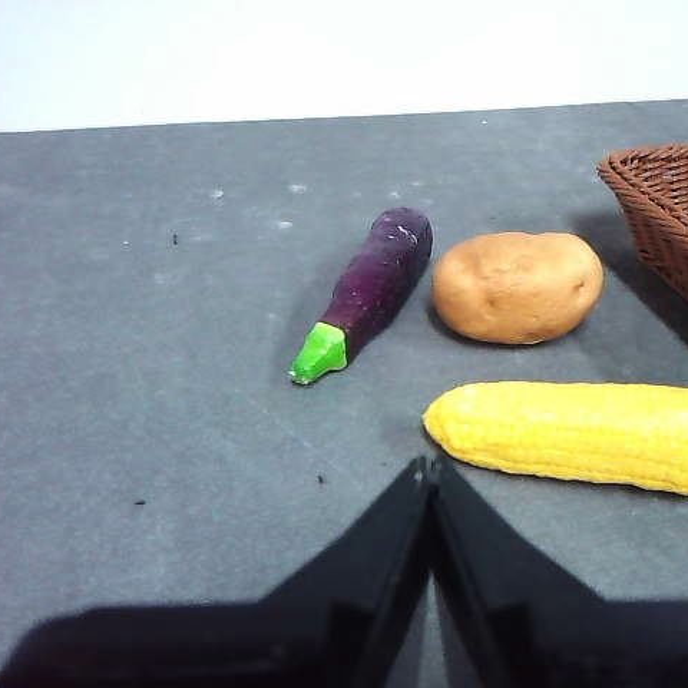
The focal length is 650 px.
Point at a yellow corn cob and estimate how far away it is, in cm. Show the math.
Position in the image: (681, 440)
Edge pixels: (583, 480), (594, 384)
Size in the image = sqrt((594 - 583)^2 + (480 - 384)^2) = 97 px
True size ≈ 4.0 cm
Depth = focal length * true size / size in the image = 650 * 4.0 / 97 = 26.8 cm
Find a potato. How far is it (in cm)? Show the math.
Position in the image: (509, 287)
Edge pixels: (433, 288), (601, 288)
Size in the image = 601 - 433 = 168 px
True size ≈ 9.0 cm
Depth = focal length * true size / size in the image = 650 * 9.0 / 168 = 34.8 cm
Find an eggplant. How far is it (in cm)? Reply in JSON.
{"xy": [379, 280], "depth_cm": 36.1}
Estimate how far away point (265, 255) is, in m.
0.444
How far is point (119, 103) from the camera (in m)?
0.657
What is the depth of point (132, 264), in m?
0.428
